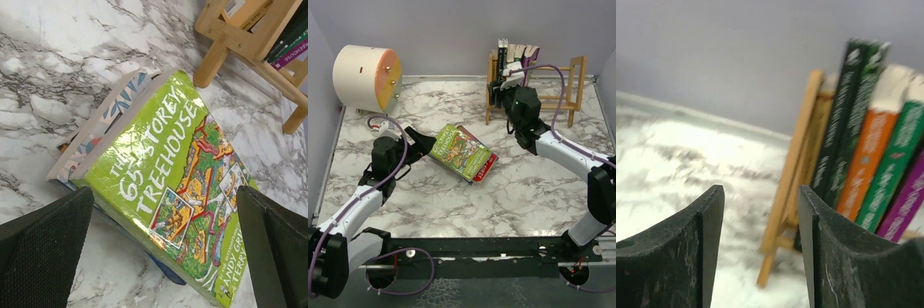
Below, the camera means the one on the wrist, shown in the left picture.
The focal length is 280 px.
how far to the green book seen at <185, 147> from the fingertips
Roughly 10.4 centimeters.
